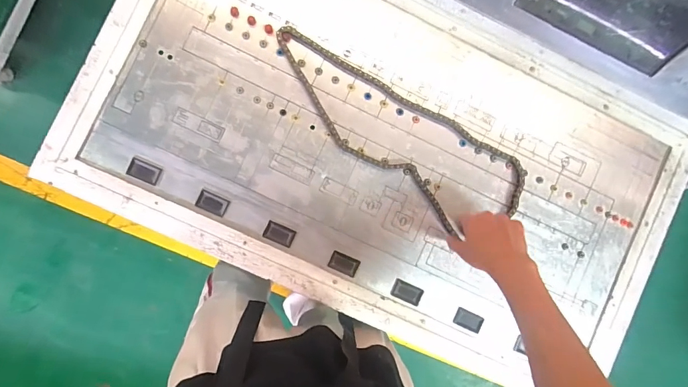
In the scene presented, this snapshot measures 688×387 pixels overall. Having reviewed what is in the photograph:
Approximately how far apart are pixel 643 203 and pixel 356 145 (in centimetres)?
52.8

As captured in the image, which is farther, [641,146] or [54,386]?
[54,386]

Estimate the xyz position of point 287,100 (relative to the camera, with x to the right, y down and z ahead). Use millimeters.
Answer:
(-93, -152, 638)

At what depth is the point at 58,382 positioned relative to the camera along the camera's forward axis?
138.6 cm

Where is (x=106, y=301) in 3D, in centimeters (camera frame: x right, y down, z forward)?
(-85.6, 38.9, 140.5)

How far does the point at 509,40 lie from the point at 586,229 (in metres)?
0.352

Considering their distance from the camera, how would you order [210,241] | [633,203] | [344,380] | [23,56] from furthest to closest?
[23,56] > [633,203] > [210,241] > [344,380]

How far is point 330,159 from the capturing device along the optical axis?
640mm

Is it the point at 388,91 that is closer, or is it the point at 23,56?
the point at 388,91

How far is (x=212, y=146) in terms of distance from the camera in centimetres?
62.9

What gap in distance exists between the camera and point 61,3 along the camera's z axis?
1409 millimetres

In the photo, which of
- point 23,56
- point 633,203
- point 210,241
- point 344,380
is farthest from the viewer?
point 23,56

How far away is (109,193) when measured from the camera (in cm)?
60.3

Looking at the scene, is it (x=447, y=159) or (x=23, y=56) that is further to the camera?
(x=23, y=56)

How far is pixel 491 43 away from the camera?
0.665 m

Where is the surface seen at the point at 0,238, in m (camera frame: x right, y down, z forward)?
(-1.214, 0.158, 1.377)

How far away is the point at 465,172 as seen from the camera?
2.181 feet

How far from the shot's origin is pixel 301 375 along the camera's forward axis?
467mm

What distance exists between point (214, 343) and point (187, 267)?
890 millimetres

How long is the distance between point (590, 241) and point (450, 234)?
0.259m

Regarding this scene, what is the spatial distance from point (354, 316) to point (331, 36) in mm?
462

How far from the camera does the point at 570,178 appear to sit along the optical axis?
68.5 cm

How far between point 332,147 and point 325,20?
0.213 m
